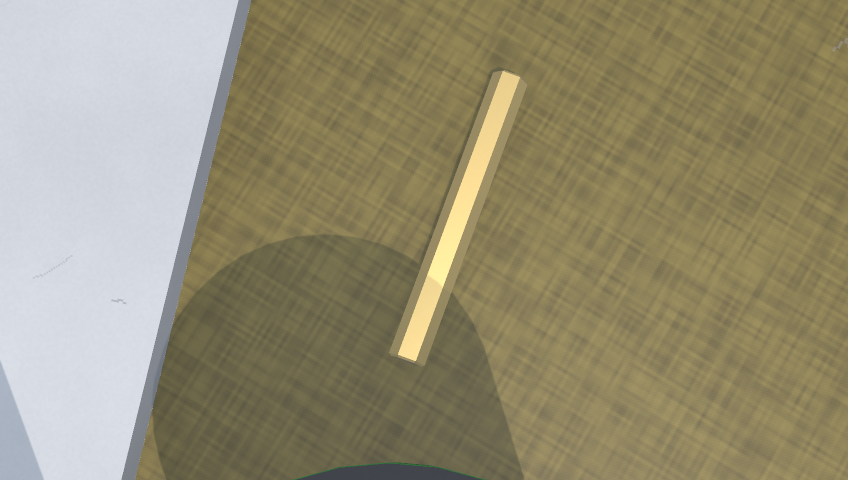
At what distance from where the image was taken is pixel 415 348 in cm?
26.9

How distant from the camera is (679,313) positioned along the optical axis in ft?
0.912

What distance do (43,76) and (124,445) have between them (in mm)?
76

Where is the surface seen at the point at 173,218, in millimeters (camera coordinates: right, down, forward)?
(-50, -4, 267)

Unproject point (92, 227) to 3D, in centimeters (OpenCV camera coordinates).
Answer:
(-6.6, -0.2, 26.6)

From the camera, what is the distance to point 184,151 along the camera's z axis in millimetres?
269

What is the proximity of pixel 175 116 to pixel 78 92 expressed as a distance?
0.80 inches

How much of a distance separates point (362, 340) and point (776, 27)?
0.111 metres

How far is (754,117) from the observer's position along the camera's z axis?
285mm

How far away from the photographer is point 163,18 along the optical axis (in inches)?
10.78

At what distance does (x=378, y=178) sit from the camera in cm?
28.2

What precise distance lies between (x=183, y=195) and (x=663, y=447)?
110 millimetres

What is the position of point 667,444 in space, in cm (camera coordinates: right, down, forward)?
(5.0, 4.2, 27.3)

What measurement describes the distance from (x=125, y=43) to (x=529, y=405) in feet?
0.364

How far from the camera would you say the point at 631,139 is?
0.931 feet

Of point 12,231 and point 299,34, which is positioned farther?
point 299,34

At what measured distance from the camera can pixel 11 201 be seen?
0.877 feet

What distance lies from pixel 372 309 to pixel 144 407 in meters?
0.050

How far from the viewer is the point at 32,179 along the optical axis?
26.8 centimetres

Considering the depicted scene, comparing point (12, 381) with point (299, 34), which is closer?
point (12, 381)
